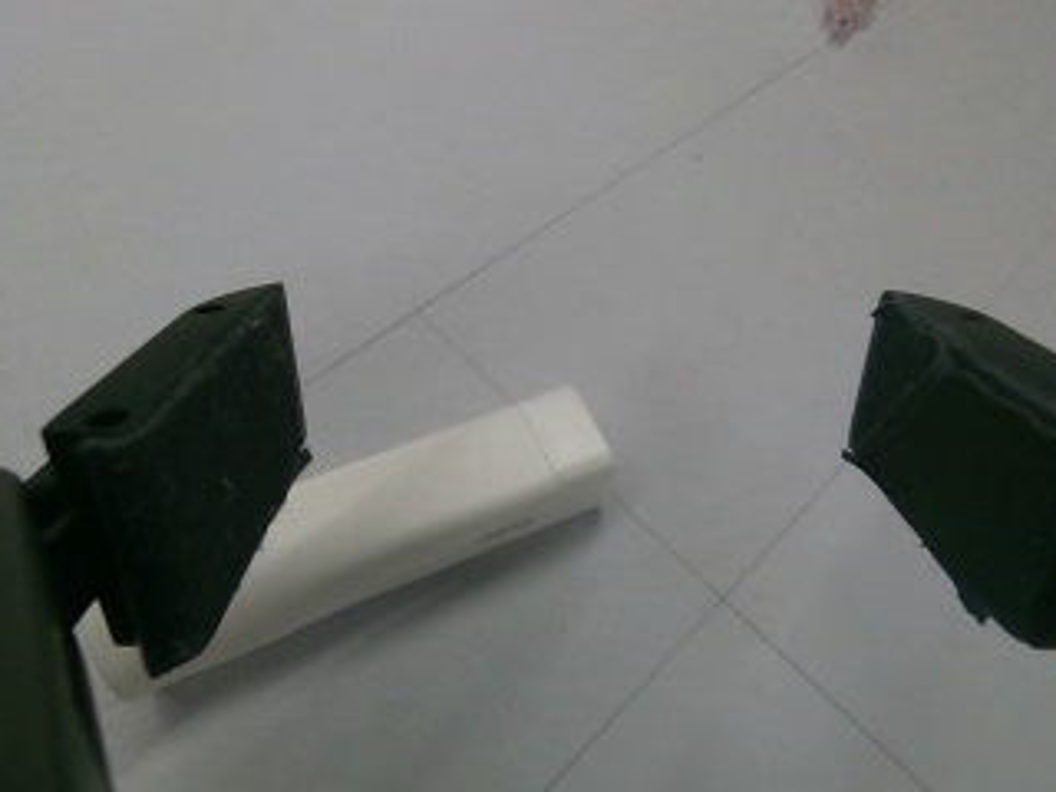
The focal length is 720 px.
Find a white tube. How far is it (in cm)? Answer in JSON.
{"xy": [377, 523], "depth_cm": 11.9}
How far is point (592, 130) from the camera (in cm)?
20.7
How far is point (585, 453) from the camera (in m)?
0.128
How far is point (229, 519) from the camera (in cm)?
8.3
